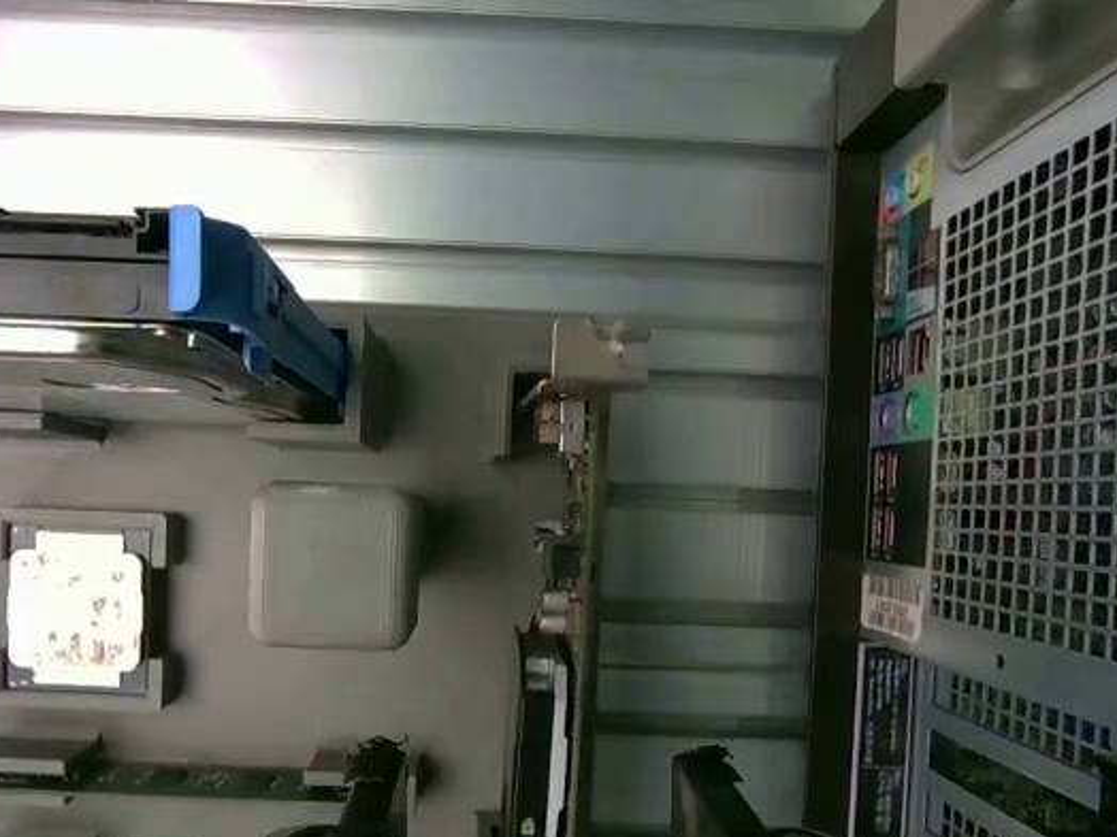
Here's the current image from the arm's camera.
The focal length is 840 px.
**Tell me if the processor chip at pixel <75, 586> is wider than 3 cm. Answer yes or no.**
yes

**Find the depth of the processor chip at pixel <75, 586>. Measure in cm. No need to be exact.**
27 cm

